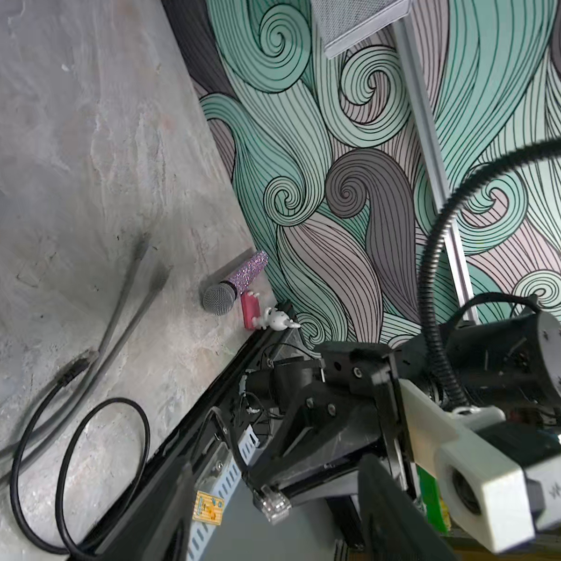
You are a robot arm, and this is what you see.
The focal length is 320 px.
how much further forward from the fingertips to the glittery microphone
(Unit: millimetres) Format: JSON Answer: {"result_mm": 395}
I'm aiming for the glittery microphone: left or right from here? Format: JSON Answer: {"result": "left"}
